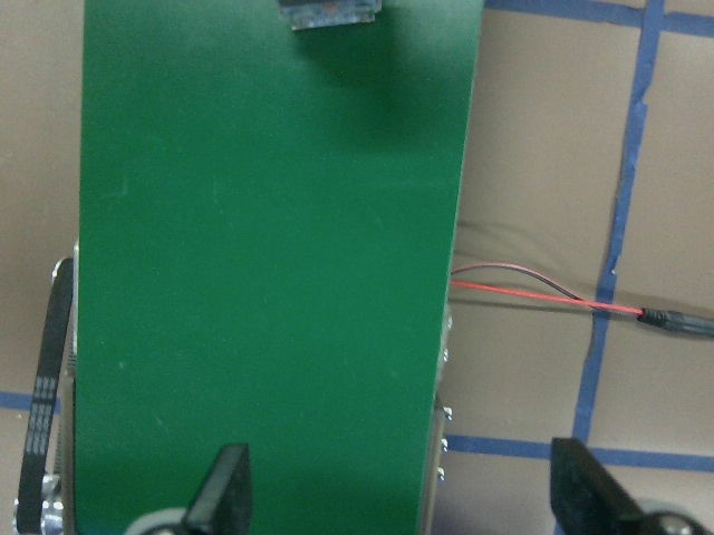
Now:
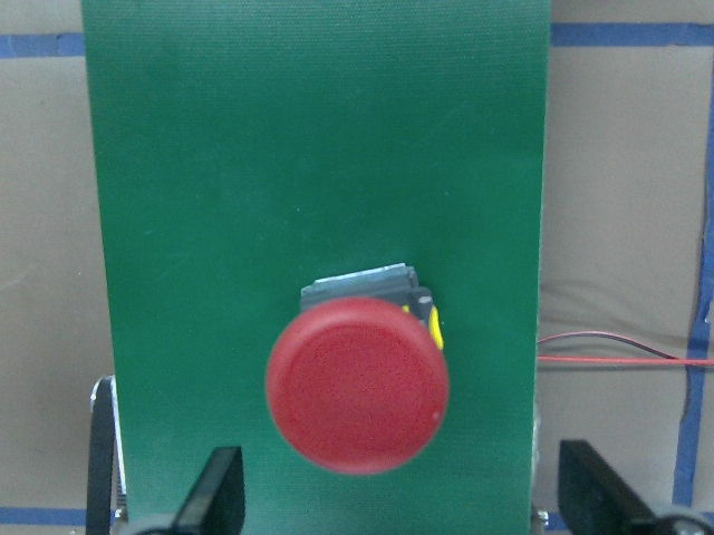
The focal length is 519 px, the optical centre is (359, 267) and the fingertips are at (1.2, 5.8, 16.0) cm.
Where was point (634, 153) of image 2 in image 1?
[563, 113]
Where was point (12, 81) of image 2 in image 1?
out of view
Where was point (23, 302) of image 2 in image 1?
out of view
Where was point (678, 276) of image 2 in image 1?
[592, 230]
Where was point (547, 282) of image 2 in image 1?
[477, 223]
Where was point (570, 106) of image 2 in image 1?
[511, 64]
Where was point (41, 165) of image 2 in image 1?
[28, 61]
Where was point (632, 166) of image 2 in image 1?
[560, 125]
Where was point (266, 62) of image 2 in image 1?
out of view
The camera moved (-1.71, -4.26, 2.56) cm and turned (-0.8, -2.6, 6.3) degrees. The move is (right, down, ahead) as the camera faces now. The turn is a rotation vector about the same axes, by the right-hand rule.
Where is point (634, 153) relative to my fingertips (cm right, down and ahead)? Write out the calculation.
Match in image 1: (563, 113)
Lens distortion: small
With the camera's turn undone = (563, 113) rotated by (0.8, 2.6, -6.3) degrees = (573, 79)
Parallax in y = 79 - 153 = -74 px
Pixels from centre = 79 - 267 = -188 px
Depth = (focal length * move down - pixels from centre * move ahead) / parallax = (519 * (-4.26) - (-188) * 2.56) / (-74) = (-2210.94 - (-481.28)) / (-74) = -1729.66 / (-74) = 23.4 cm
Right of the camera = (x - centre x) * depth / focal length = (634 - 359) * 23.4 / 519 = 12.4 cm
Down from the camera = (y - centre y) * depth / focal length = (153 - 267) * 23.4 / 519 = -5.1 cm
From the fingertips = (right, down, depth) - fingertips = (12.4, -5.1, 23.4) - (1.2, 5.8, 16.0) = (11.2, -10.9, 7.4) cm
Would closing now pinch that exact spot? no
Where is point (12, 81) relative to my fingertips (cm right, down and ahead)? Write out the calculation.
Match in image 1: out of view, so can't triangulate
Depth: about 24.2 cm
Right of the camera = (x - centre x) * depth / focal length = (12 - 359) * 24.2 / 519 = -16.2 cm
Down from the camera = (y - centre y) * depth / focal length = (81 - 267) * 24.2 / 519 = -8.7 cm
From the fingertips = (right, down, depth) - fingertips = (-16.2, -8.7, 24.2) - (1.2, 5.8, 16.0) = (-17.4, -14.5, 8.2) cm
Would closing now pinch that exact spot? no
